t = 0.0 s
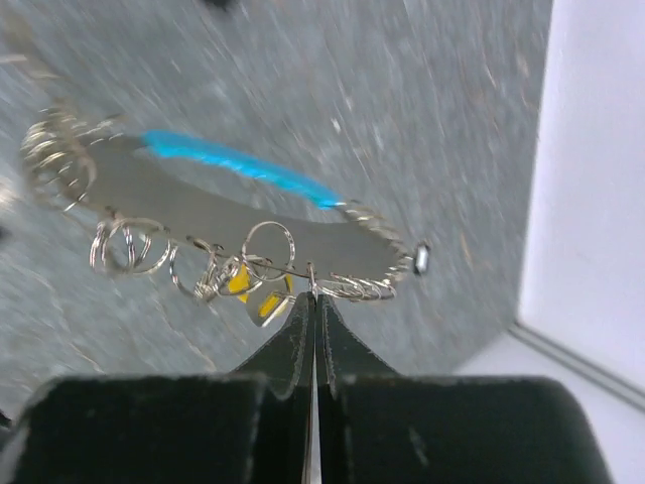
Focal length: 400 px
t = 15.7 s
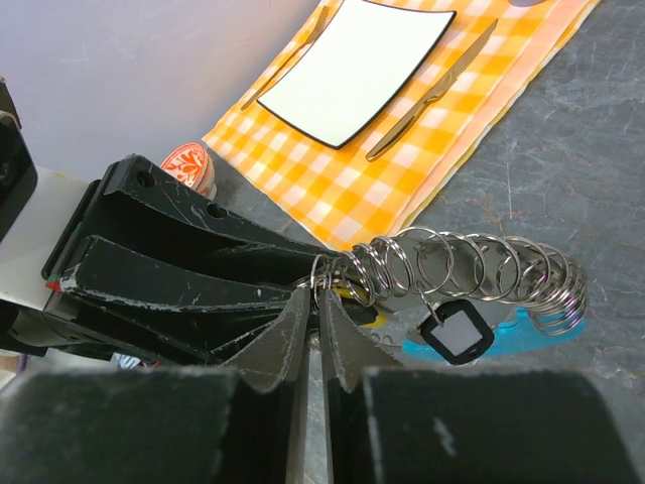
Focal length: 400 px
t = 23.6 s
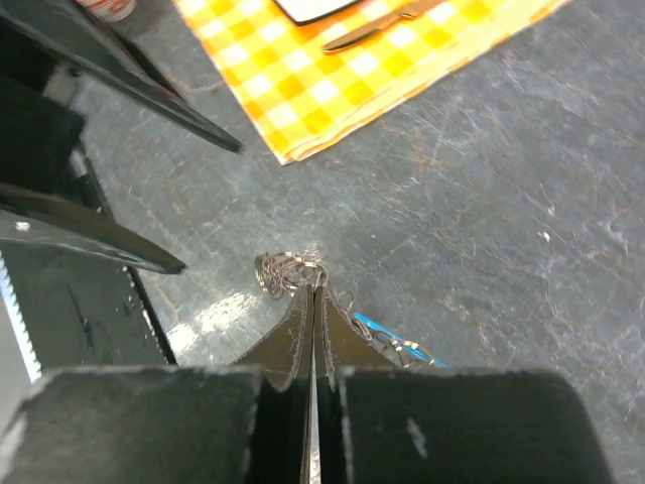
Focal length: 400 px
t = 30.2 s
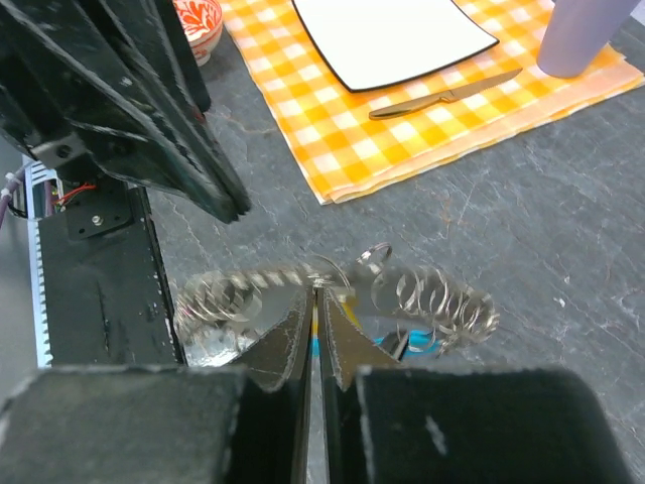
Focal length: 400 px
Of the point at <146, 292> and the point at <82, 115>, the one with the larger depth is the point at <146, 292>.
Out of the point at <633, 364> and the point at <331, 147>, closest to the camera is the point at <633, 364>.
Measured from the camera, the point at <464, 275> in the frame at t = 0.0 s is 61 centimeters away.
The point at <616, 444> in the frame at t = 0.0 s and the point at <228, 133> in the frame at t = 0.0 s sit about 72 centimeters from each other.
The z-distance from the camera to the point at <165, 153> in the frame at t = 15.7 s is 70 centimeters.
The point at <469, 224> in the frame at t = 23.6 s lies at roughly 36 centimeters from the camera.
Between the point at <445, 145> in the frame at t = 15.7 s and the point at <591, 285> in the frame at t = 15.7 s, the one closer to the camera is the point at <591, 285> in the frame at t = 15.7 s.
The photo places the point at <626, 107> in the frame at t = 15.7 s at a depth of 33 centimeters.
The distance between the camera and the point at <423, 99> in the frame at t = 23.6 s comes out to 40 centimeters.
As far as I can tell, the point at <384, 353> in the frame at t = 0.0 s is 56 centimeters from the camera.
